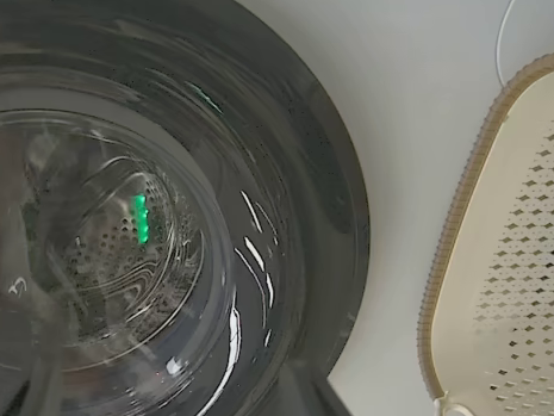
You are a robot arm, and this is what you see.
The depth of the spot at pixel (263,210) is 0.416 m.
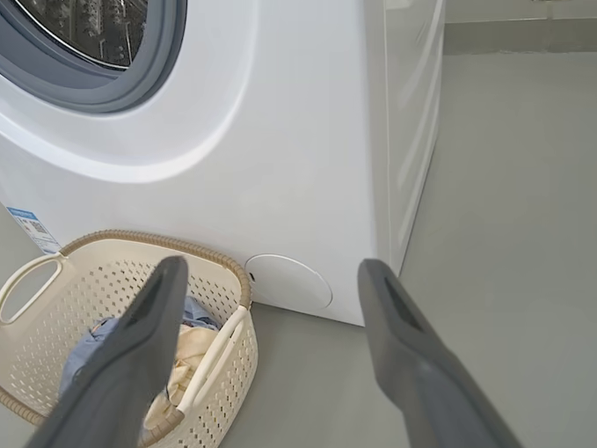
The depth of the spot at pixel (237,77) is 0.330 m.
